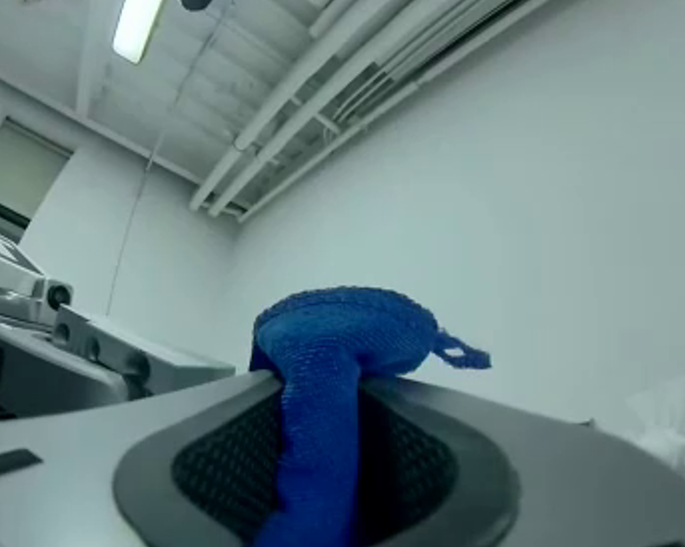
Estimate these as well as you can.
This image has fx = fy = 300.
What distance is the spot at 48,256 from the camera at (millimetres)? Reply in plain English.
The camera is separated from the spot at 48,256 by 1517 millimetres.
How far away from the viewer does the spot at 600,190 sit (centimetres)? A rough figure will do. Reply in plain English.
Measured from the camera, the spot at 600,190 is 63 centimetres away.
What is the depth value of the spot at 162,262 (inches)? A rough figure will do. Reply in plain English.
The distance between the lens and the spot at 162,262 is 84 inches.
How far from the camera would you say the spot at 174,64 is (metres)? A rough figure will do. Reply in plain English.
The camera is separated from the spot at 174,64 by 1.49 metres.
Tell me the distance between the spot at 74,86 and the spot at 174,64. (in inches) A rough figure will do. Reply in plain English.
The straight-line distance between the spot at 74,86 and the spot at 174,64 is 38 inches.
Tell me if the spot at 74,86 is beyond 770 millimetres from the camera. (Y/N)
Y
